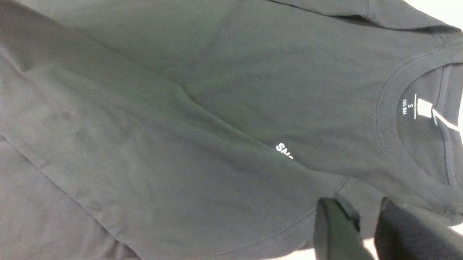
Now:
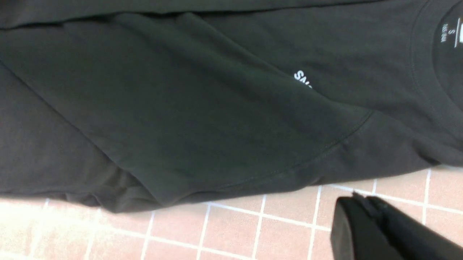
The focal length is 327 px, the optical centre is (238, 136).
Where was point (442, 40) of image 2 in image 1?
[404, 113]
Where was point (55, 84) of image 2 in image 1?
[60, 163]
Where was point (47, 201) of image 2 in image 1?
out of view
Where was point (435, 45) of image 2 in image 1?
[398, 118]
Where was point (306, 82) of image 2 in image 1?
[287, 153]
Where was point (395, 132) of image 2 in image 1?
[371, 196]
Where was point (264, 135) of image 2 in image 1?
[252, 203]
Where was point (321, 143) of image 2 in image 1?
[305, 209]
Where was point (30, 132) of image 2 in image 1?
[34, 208]
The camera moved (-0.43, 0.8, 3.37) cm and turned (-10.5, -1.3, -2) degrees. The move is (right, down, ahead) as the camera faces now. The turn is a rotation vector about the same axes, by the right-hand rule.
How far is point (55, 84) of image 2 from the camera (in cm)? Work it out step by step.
In image 1: (60, 163)
Lens distortion: small
Corrected for the turn = (60, 163) rotated by (10.5, 1.3, 2) degrees = (69, 97)
Parallax in x = 69 - 55 = 14 px
Pixels from centre = 69 - 238 = -169 px
Depth = (focal length × move right - pixels from centre × move ahead) / parallax = (327 × (-0.43) - (-169) × 3.37) / 14 = (-140.61 - (-569.53)) / 14 = 428.92 / 14 = 30.6 cm
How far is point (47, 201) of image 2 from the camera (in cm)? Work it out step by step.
In image 1: out of view, so can't triangulate
Depth ≈ 30.3 cm
